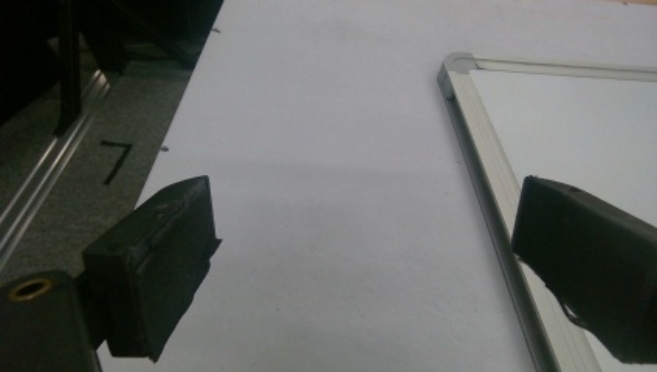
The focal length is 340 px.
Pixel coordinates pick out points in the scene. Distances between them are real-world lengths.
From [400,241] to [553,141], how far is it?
129 millimetres

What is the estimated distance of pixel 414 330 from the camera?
136 mm

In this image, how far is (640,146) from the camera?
21.4 centimetres

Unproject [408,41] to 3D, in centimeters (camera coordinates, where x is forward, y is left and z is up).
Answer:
(27.9, -6.6, 12.1)

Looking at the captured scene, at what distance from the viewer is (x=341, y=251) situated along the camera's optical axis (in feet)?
0.508

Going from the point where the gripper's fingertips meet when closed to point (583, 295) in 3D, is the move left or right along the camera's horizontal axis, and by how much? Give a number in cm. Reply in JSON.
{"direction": "right", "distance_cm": 4.8}

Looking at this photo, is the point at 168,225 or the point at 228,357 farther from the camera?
the point at 228,357

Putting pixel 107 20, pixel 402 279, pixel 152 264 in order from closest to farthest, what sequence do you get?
pixel 152 264, pixel 402 279, pixel 107 20

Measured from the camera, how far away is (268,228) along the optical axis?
0.159 meters

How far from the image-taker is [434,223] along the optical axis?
16.9 centimetres

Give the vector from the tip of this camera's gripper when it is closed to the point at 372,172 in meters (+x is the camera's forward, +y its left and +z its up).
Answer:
(0.075, -0.014, 0.009)

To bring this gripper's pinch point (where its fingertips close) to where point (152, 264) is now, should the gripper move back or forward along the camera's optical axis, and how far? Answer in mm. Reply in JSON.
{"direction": "back", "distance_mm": 49}

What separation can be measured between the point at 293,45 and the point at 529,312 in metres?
0.228

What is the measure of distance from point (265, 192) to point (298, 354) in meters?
0.077

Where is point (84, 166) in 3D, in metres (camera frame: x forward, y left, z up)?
(0.967, 0.708, 0.057)

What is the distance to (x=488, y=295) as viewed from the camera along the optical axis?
5.84 inches

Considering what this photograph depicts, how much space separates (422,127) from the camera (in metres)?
0.213

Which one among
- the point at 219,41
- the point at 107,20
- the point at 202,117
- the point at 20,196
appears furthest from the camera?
the point at 107,20

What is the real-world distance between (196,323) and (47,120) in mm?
1275

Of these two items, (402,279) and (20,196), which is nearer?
(402,279)

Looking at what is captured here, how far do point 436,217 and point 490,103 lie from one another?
0.105 m

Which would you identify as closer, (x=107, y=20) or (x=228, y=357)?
(x=228, y=357)

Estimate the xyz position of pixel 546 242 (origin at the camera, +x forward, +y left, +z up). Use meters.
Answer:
(0.087, -0.056, -0.015)

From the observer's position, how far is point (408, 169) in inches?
7.49

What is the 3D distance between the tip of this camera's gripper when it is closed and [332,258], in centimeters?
5.2

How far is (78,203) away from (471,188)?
103.4cm

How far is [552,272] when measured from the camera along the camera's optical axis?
8.5 centimetres
